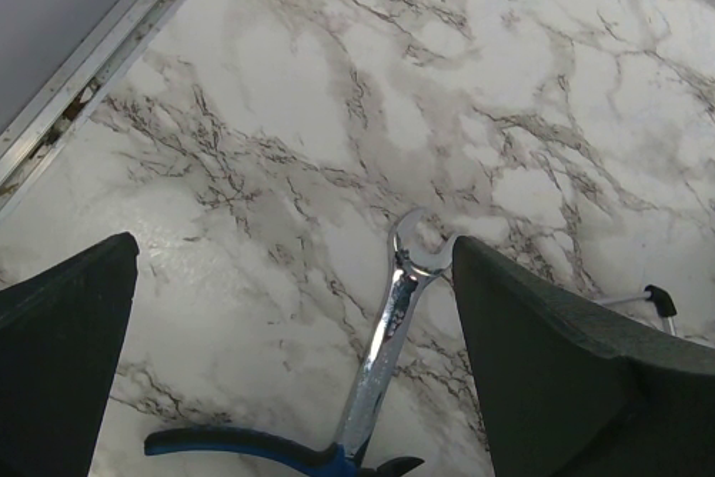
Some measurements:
### If the metal rail at column 100, row 72 were pushed directly away from the chrome wrench at column 388, row 332, would it move to the left or right in the image?
left

### With the photo rotated by two full turns, is the metal rail at column 100, row 72 to the left or right of the chrome wrench at column 388, row 332?
left

